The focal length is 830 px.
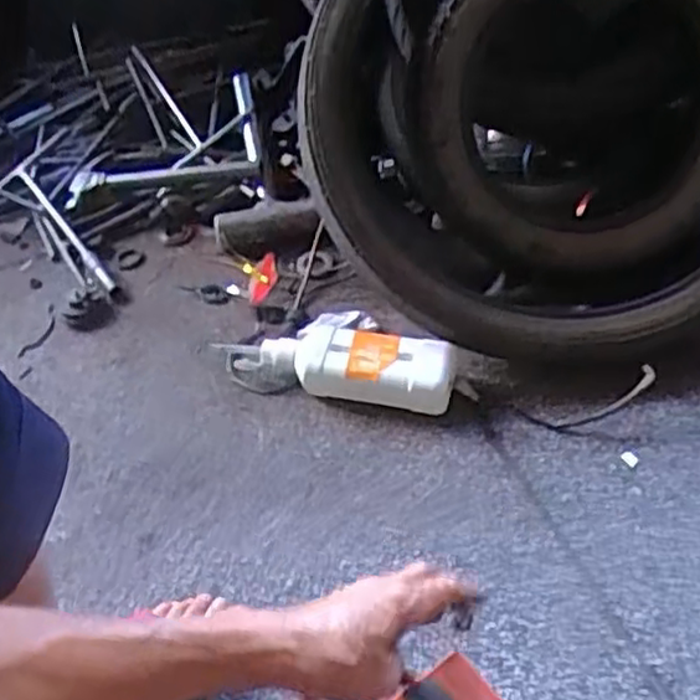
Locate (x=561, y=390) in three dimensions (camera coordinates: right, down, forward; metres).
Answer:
(0.233, 0.045, 0.926)

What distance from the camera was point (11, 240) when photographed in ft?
4.18

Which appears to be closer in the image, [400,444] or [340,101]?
[400,444]

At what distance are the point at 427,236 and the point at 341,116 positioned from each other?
0.24 meters

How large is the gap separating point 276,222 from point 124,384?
12.10 inches

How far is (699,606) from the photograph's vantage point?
73.7 centimetres

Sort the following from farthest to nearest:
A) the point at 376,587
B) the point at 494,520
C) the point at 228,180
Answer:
the point at 228,180
the point at 494,520
the point at 376,587

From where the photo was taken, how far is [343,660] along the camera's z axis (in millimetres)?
432

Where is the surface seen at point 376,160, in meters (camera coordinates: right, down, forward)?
(0.037, -0.264, 1.165)

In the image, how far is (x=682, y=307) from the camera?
89.5 centimetres

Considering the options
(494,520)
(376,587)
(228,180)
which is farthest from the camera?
(228,180)

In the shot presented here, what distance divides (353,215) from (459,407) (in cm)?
36.9

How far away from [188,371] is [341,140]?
0.42 meters

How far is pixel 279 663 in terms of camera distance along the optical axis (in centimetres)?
41.8

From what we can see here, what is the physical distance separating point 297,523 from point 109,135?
896 mm

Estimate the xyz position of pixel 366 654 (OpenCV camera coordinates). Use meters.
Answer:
(0.009, 0.163, 0.442)

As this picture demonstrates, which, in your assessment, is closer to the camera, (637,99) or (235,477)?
(235,477)

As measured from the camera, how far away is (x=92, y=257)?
3.830ft

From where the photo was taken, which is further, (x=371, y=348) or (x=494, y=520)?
(x=371, y=348)

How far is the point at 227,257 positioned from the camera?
3.834 feet

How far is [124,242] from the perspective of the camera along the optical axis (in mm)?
1215

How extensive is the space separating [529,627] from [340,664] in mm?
356

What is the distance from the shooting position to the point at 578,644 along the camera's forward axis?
0.72 metres
